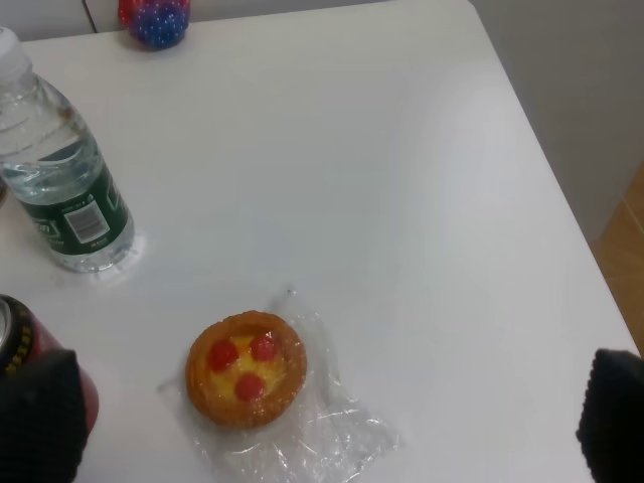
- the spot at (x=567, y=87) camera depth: 91.4 centimeters
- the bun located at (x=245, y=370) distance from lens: 37.2 centimeters
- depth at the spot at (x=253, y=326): 39.1 centimeters
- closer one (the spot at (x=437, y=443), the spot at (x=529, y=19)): the spot at (x=437, y=443)
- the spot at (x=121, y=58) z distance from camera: 62.7 centimeters
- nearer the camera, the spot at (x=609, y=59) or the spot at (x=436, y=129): the spot at (x=436, y=129)
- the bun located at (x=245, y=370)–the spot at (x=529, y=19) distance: 64.0 centimeters
